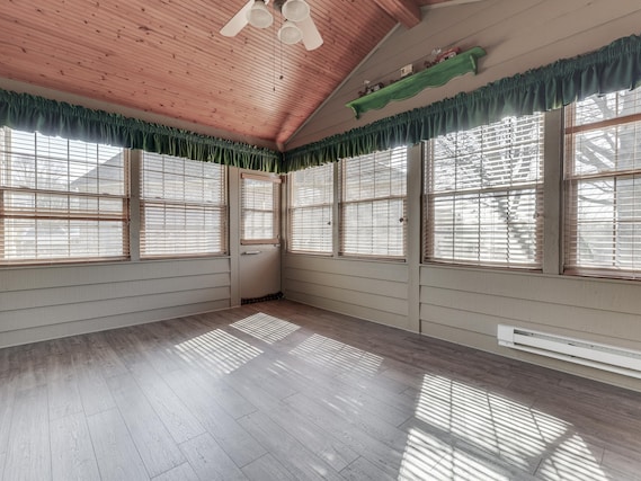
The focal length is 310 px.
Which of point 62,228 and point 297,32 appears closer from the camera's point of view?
point 297,32

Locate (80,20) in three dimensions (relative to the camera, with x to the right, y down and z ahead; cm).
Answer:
(-226, -206, 276)

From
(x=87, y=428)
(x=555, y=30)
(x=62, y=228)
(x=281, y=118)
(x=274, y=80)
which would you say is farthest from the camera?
(x=281, y=118)

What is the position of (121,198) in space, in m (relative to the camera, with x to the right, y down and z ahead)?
(-2.60, -0.54, 3.86)

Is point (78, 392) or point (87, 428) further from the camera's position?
point (78, 392)

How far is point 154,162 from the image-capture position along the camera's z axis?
13.6ft

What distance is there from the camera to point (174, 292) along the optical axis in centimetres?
429

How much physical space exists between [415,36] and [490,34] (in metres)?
0.89

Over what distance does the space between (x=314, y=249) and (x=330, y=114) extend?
2124mm

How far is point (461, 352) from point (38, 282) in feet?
15.2

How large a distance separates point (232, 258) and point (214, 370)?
2441 mm

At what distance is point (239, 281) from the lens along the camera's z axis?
503cm

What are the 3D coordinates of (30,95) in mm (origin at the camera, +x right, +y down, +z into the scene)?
(-3076, -1541, 3094)

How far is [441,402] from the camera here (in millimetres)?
2265

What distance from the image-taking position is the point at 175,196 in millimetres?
4332

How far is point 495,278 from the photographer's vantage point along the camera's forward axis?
3158 mm

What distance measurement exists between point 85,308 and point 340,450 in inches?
137

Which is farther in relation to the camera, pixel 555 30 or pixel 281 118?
pixel 281 118

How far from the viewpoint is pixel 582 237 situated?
9.00 feet

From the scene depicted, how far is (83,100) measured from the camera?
348cm

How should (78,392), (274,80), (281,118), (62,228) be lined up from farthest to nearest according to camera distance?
(281,118), (274,80), (62,228), (78,392)

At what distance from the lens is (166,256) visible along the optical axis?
4.25m

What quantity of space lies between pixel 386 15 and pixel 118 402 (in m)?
4.80
